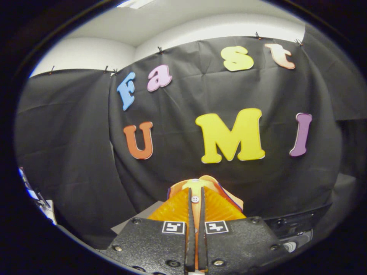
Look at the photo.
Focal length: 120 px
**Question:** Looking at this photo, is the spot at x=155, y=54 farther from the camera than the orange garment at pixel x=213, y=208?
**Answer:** Yes.

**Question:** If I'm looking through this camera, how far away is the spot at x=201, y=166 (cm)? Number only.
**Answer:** 71.0

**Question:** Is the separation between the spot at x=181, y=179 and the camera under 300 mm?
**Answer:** No.

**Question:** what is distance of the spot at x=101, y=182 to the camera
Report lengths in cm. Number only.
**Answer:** 79.2

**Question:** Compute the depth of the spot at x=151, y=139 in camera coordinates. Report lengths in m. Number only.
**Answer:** 0.841

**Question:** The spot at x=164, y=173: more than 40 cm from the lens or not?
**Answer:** Yes.

